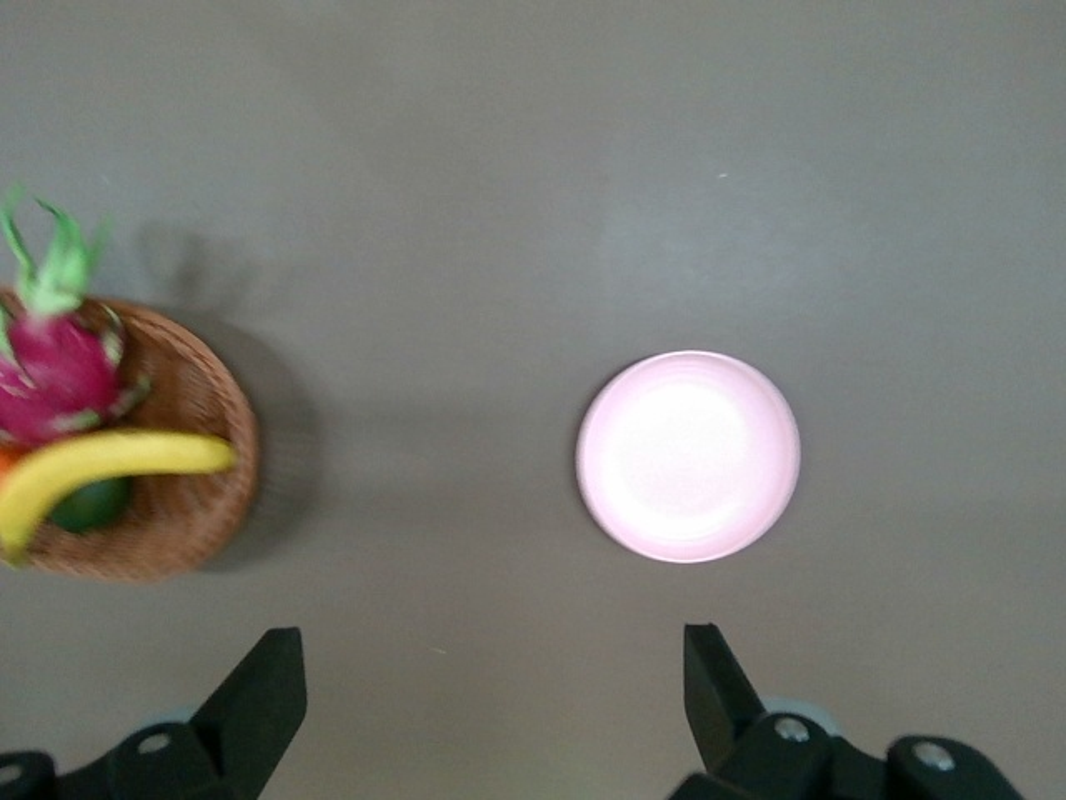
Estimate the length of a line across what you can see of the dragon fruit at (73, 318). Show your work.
Actual size ~ 17.2 cm
Edge pixels: (73, 220), (73, 434)
Size in pixels = 434 - 220 = 214 px
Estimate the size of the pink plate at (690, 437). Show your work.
Actual size ~ 20.1 cm
Edge pixels: (577, 457), (798, 457)
Size in pixels = 798 - 577 = 221 px
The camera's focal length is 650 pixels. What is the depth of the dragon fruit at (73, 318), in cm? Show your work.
Depth = focal length * actual size / size in pixels = 650 * 17.2 / 214 = 52.2 cm
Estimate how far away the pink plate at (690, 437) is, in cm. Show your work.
Depth = focal length * actual size / size in pixels = 650 * 20.1 / 221 = 59.1 cm
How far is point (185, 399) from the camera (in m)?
0.592
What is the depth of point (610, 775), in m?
0.651
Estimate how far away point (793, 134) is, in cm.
56.8
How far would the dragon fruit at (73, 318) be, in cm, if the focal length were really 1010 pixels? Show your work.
Depth = focal length * actual size / size in pixels = 1010 * 17.2 / 214 = 81.2 cm
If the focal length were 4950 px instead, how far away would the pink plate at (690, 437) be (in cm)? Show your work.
Depth = focal length * actual size / size in pixels = 4950 * 20.1 / 221 = 450.2 cm
